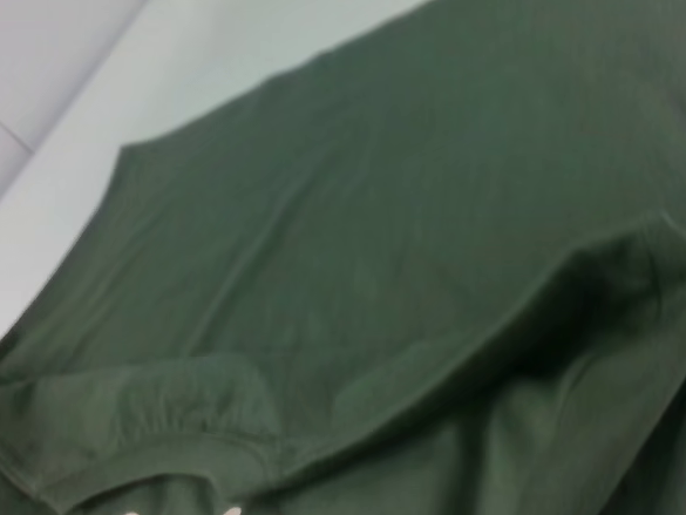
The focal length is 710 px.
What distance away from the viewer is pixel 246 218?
504 mm

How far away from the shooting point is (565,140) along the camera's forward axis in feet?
1.189

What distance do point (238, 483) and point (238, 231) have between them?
8.27 inches

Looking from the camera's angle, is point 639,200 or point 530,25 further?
point 530,25

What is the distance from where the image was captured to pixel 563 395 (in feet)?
0.885

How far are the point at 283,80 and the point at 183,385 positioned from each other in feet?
1.071

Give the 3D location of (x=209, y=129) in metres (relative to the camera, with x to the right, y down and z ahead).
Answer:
(-0.123, -0.118, 0.657)

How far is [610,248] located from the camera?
29.2 centimetres

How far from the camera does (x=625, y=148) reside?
1.097ft

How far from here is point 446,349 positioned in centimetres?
31.2

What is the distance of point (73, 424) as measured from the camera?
0.446 m

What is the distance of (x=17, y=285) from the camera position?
2.216 feet

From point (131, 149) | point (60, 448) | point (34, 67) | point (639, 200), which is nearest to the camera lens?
point (639, 200)

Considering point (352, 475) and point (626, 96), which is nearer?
point (352, 475)

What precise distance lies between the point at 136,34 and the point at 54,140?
0.225m

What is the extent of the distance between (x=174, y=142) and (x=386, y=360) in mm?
429

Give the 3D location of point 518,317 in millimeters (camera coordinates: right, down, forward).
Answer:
(73, 25, 295)
